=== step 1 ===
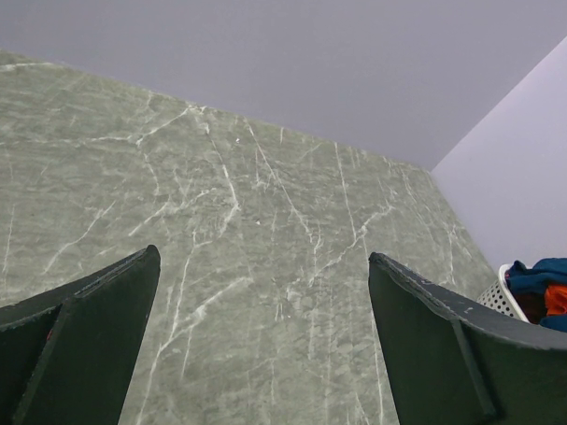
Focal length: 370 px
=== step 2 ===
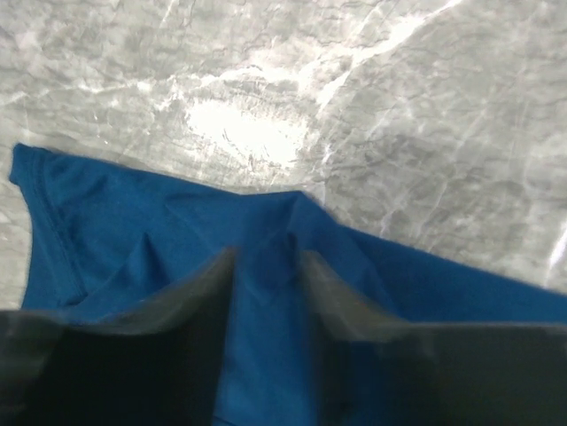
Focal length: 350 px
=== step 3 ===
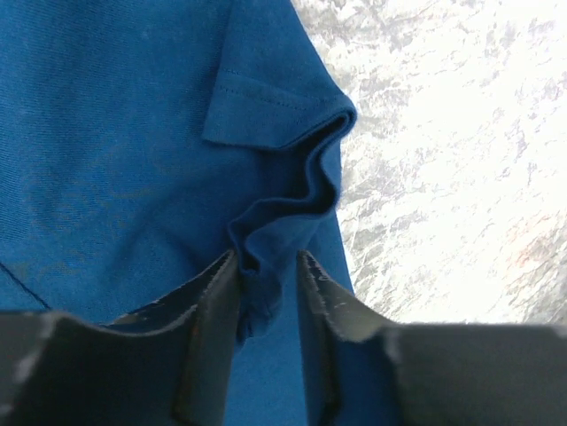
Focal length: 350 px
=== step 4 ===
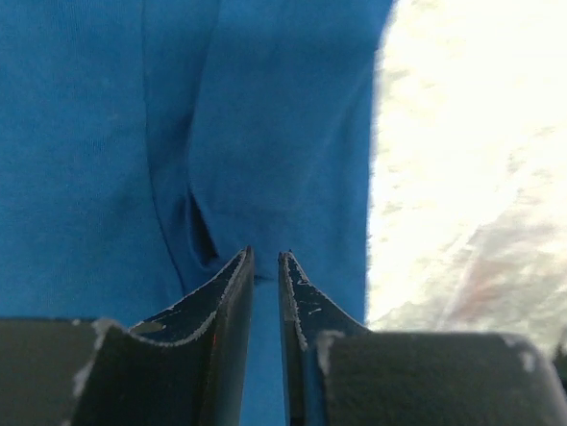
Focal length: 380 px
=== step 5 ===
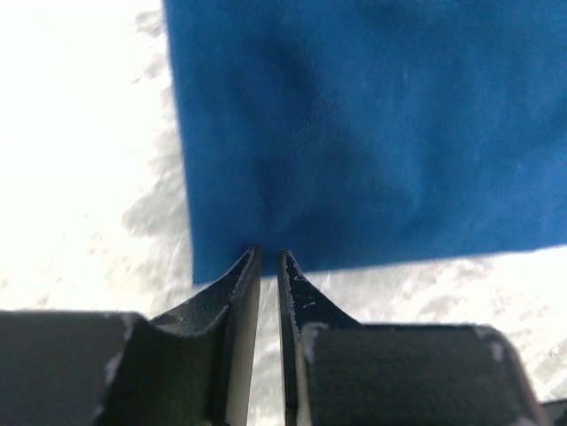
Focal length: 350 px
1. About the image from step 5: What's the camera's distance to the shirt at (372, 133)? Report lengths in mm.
149 mm
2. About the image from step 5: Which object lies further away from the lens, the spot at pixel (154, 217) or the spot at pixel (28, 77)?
the spot at pixel (154, 217)
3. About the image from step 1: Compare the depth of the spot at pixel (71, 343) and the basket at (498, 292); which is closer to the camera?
the spot at pixel (71, 343)
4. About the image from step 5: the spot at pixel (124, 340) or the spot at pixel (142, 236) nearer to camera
the spot at pixel (124, 340)
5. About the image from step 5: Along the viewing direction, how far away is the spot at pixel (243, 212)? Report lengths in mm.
152 mm
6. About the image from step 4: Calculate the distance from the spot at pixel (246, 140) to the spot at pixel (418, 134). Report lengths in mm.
117 mm
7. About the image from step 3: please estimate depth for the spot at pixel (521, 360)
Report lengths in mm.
31 mm
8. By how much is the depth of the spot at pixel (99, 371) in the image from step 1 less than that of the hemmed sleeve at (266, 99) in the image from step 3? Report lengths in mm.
40 mm
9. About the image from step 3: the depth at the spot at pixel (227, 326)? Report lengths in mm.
109 mm
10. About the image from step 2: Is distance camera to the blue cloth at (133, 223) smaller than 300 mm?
yep
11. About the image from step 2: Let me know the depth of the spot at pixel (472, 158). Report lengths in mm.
178 mm
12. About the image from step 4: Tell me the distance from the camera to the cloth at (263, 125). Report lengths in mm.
173 mm
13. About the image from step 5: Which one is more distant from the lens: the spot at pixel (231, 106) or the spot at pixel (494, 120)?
the spot at pixel (494, 120)
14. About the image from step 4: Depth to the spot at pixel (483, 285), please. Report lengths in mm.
323 mm
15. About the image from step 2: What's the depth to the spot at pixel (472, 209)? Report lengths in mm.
181 mm
